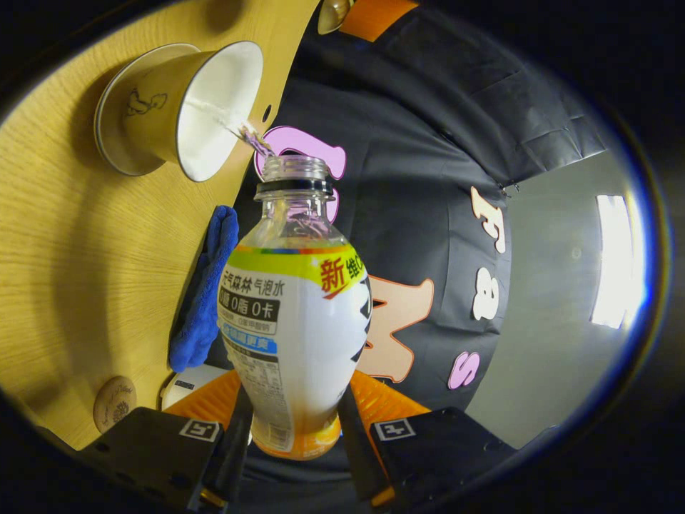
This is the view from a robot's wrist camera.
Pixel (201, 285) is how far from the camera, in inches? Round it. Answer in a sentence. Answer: It's 13 in away.
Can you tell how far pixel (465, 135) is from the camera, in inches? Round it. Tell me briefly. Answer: Maybe 35 in.
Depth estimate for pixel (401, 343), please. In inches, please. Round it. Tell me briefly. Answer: Roughly 27 in from the viewpoint.
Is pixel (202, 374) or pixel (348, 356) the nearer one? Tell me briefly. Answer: pixel (348, 356)
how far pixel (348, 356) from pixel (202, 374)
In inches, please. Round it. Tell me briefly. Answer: About 16 in.
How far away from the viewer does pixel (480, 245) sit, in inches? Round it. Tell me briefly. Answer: Around 39 in.
